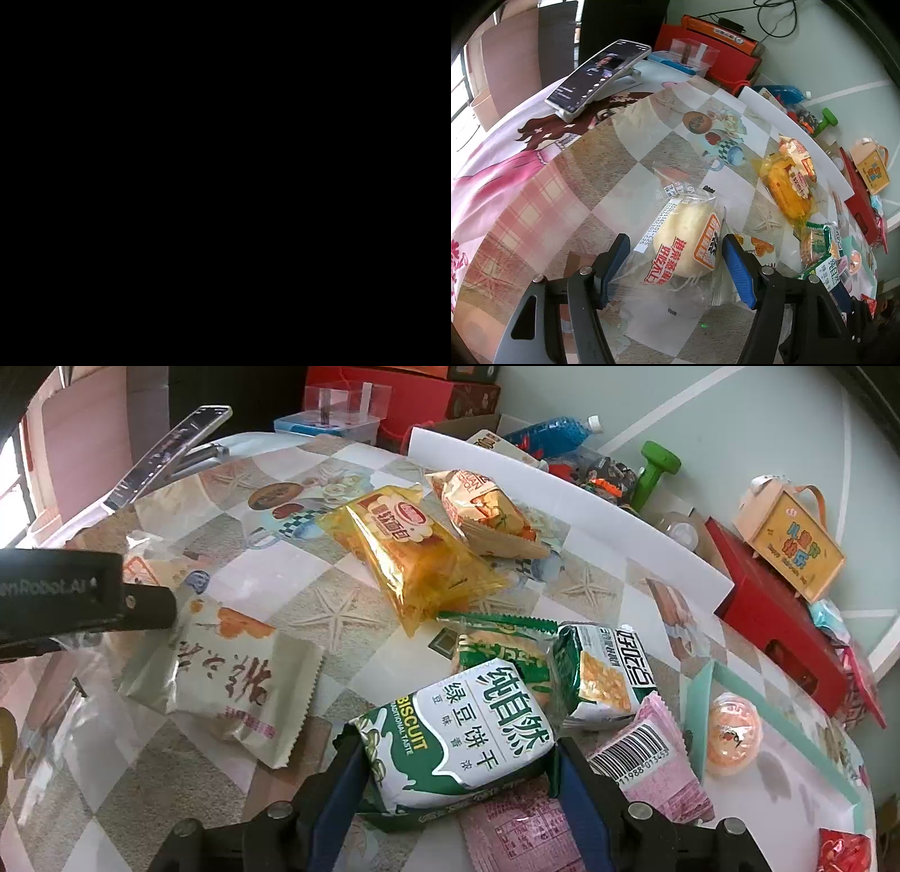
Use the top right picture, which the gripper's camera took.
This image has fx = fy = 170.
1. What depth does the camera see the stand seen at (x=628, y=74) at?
Estimated at 23.3 centimeters.
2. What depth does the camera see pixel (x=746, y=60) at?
Estimated at 33.0 centimeters.
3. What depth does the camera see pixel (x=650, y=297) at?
Estimated at 11.6 centimeters.
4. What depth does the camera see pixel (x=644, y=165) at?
Estimated at 16.5 centimeters.
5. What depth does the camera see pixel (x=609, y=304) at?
Estimated at 10.4 centimeters.
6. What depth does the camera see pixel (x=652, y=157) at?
Estimated at 17.3 centimeters.
